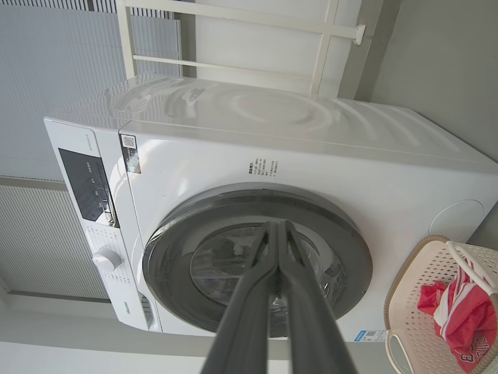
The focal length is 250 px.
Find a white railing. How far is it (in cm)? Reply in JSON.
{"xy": [324, 27], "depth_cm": 112.2}
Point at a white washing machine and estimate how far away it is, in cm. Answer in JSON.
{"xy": [197, 159], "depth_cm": 43.3}
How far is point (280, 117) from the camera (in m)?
0.585
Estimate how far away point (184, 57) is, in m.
1.225
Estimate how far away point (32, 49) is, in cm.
113.2
